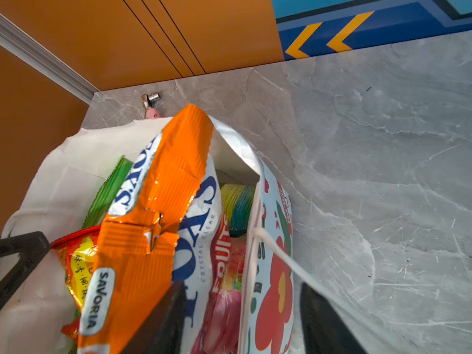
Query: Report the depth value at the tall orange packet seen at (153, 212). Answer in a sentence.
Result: It's roughly 10.5 cm from the lens.
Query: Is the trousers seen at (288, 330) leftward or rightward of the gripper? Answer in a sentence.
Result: I don't see the trousers anywhere in the frame.
